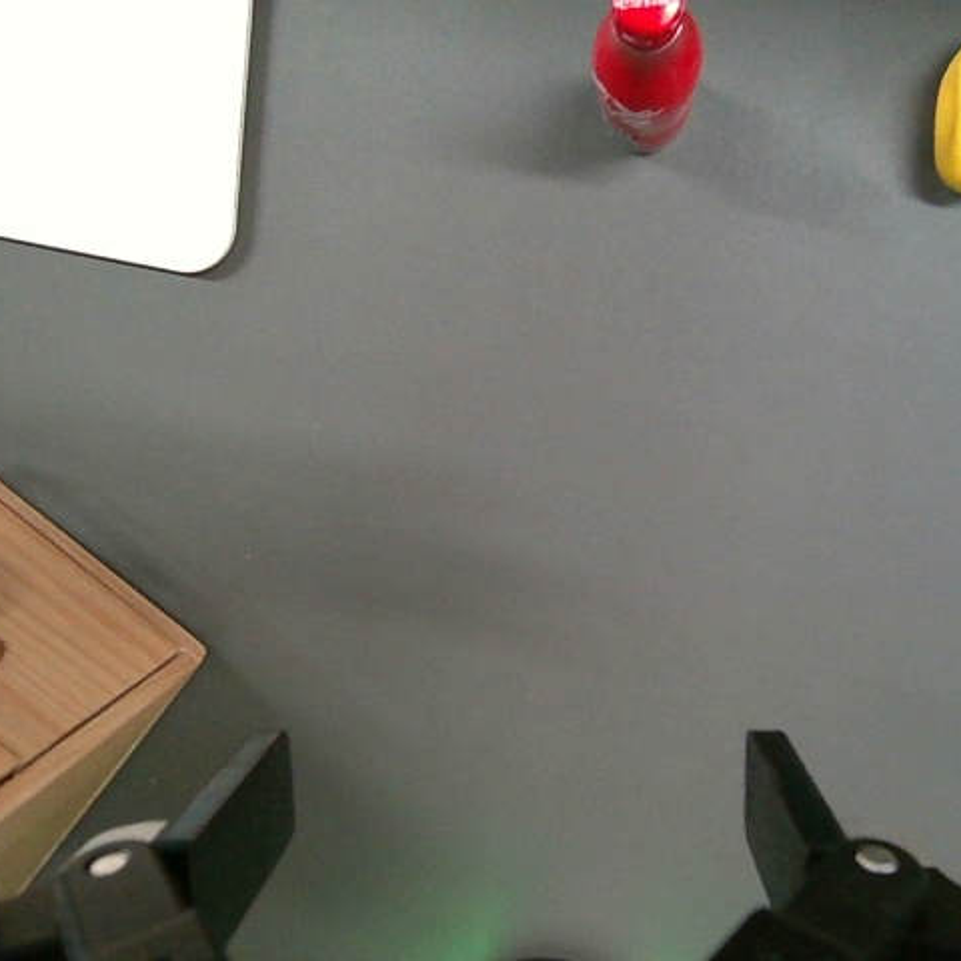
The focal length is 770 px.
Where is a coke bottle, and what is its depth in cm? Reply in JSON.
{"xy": [649, 77], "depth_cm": 33.0}
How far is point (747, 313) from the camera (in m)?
0.486
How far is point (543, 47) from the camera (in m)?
0.460
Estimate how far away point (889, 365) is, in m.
0.486
